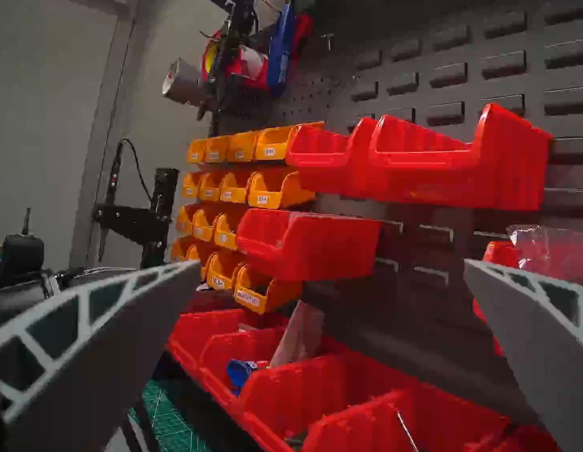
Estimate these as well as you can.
Input: Guess how far point (343, 329) is from the lens.
Options: 2078 millimetres | 563 millimetres | 1082 millimetres
Output: 563 millimetres
Input: Guess how far point (394, 357) is from the lens.
Options: 488 millimetres | 120 millimetres | 306 millimetres | 192 millimetres
Output: 488 millimetres
Input: Guess how far point (297, 420) is from the lens.
Options: 430 millimetres | 729 millimetres
Output: 430 millimetres
Input: Guess how far point (419, 28) is from the lens.
Options: 2605 millimetres | 1485 millimetres | 483 millimetres | 847 millimetres
Output: 483 millimetres
Input: Guess how far point (103, 161) is from the lens.
Options: 1220 millimetres | 2277 millimetres
Output: 2277 millimetres
Input: Guess how far point (60, 28) is from the lens.
Options: 4237 millimetres | 961 millimetres | 8897 millimetres | 2018 millimetres
Output: 2018 millimetres
